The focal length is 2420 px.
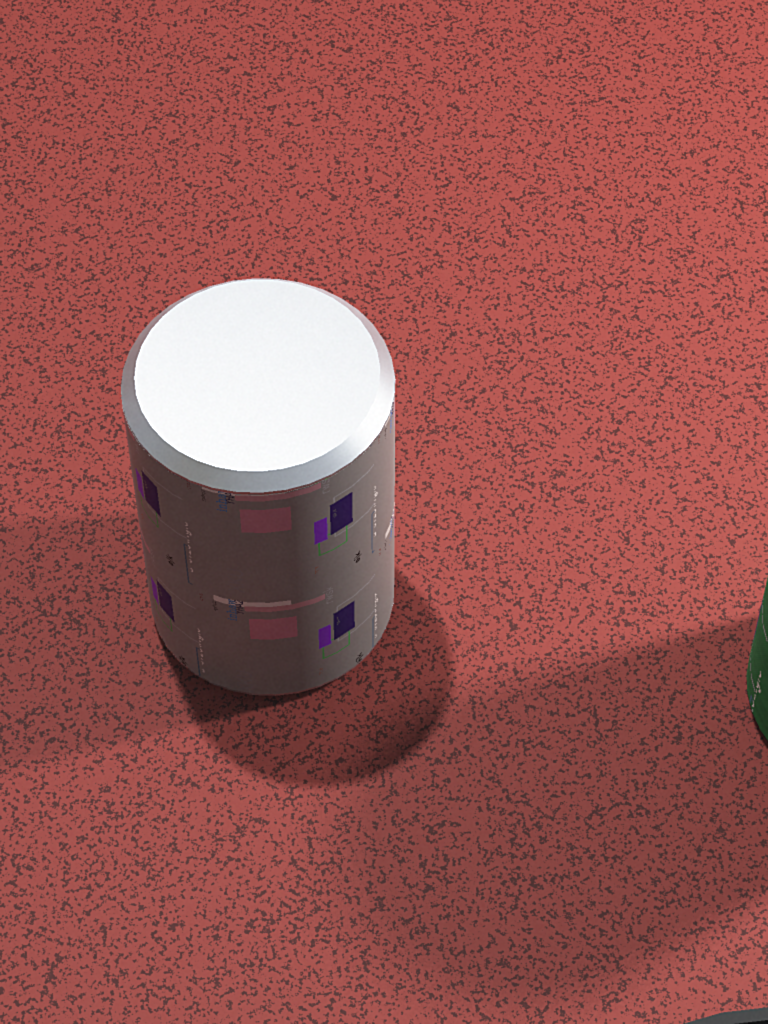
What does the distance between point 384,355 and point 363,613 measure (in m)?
0.086

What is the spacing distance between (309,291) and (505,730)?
145 millimetres

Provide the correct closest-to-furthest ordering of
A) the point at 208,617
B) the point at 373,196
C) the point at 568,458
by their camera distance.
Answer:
the point at 208,617
the point at 568,458
the point at 373,196

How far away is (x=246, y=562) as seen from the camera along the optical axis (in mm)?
660

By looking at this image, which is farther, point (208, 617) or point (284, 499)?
point (208, 617)

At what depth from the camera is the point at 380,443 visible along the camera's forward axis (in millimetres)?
649

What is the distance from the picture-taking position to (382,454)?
655 millimetres

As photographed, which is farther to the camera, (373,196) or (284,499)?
(373,196)

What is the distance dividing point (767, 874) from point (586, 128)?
29.5cm

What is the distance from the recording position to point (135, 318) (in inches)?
31.73

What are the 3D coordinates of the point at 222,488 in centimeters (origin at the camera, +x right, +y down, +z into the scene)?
(-4.2, -0.6, 63.4)

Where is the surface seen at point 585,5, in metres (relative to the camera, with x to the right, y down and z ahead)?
(0.074, -0.187, 0.893)

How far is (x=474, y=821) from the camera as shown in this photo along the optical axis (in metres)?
0.696

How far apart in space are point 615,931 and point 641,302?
0.231 metres

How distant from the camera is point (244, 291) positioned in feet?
2.192

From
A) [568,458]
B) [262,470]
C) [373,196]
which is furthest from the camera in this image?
[373,196]

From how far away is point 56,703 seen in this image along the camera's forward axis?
0.719 m

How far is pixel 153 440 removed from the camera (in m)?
0.640

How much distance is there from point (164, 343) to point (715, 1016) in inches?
9.38

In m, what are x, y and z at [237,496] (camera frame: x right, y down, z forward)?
(-0.038, -0.004, 0.635)

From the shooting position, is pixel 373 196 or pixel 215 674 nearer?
pixel 215 674

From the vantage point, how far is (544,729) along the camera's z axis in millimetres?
714

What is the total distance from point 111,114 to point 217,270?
84mm
